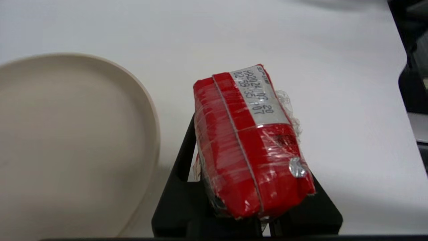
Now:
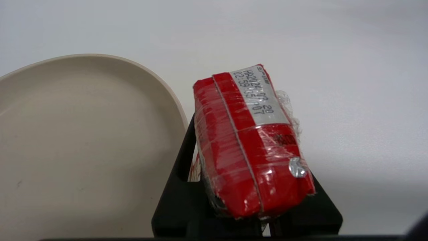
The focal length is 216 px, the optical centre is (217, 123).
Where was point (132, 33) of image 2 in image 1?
[122, 35]
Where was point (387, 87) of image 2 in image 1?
[337, 110]
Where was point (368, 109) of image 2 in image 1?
[317, 127]
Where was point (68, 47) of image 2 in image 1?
[61, 42]
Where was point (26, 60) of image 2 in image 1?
[18, 49]
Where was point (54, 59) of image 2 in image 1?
[46, 54]
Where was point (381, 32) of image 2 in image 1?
[341, 61]
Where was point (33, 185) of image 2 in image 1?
[16, 167]
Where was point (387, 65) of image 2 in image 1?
[340, 90]
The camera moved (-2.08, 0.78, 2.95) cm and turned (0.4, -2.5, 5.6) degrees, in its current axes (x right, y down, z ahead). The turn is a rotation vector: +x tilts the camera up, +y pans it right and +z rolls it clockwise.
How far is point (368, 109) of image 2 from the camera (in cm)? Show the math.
Same point in image 1: (317, 127)
Lens distortion: small
With the camera's turn undone = (317, 127) rotated by (-0.4, 2.5, -5.6) degrees = (329, 118)
Disparity in x = 329 - 368 = -39 px
Pixels from centre = 329 - 217 = 112 px
Depth = (focal length * move right - pixels from centre * move ahead) / disparity = (216 * (-2.08) - 112 * 2.95) / (-39) = (-449.28 - 330.4) / (-39) = -779.68 / (-39) = 20.0 cm
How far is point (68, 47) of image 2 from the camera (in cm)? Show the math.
Same point in image 1: (61, 42)
Lens distortion: small
With the camera's turn undone = (61, 42) rotated by (-0.4, 2.5, -5.6) degrees = (68, 61)
Disparity in y = 61 - 47 = 14 px
Pixels from centre = 61 - 123 = -62 px
Depth = (focal length * move down - pixels from centre * move ahead) / disparity = (216 * 0.78 - (-62) * 2.95) / 14 = (168.48 - (-182.9)) / 14 = 351.38 / 14 = 25.1 cm
